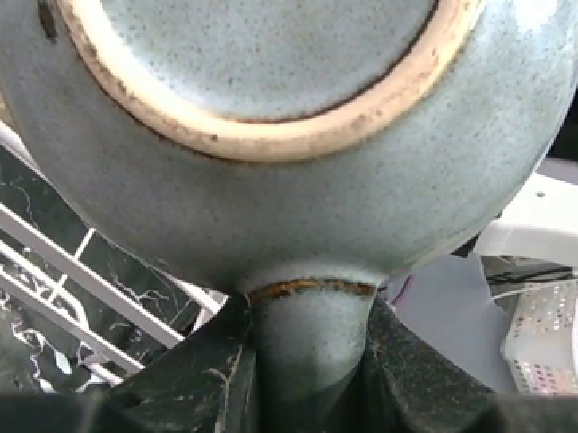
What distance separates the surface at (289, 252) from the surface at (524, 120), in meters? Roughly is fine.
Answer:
~0.04 meters
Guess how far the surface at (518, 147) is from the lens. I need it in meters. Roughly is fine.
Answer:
~0.09 meters
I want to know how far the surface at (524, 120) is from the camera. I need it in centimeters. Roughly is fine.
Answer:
~9 centimeters
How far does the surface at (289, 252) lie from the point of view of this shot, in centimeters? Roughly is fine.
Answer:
~9 centimeters
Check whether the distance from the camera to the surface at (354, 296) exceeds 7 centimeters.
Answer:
yes
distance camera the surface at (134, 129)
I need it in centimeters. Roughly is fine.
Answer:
~8 centimeters
